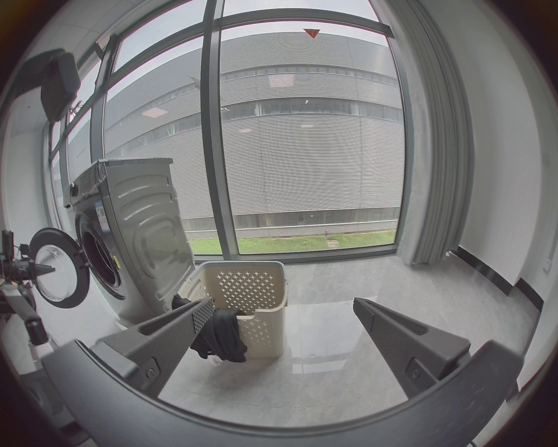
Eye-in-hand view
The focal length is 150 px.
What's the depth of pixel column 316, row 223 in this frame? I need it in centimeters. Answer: Around 118.1cm.
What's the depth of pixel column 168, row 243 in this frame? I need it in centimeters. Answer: Around 62.8cm.
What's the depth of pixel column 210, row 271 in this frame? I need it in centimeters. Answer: Around 62.7cm.
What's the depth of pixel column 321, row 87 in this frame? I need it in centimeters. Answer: Around 81.6cm.
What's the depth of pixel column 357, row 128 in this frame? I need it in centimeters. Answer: Around 91.1cm.
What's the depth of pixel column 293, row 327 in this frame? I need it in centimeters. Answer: Around 65.6cm.
